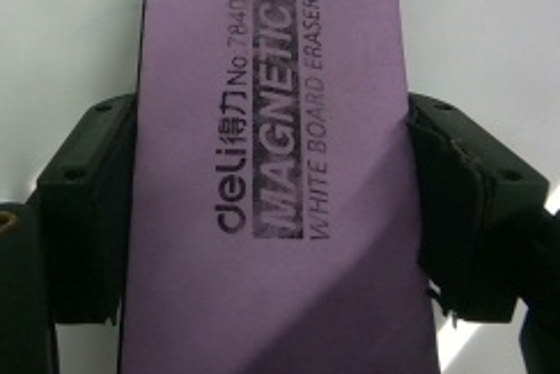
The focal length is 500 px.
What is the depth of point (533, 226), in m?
0.065
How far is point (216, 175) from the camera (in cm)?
8.0
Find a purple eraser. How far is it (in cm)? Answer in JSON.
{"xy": [278, 304], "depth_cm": 7.4}
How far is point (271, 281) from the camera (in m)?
0.075
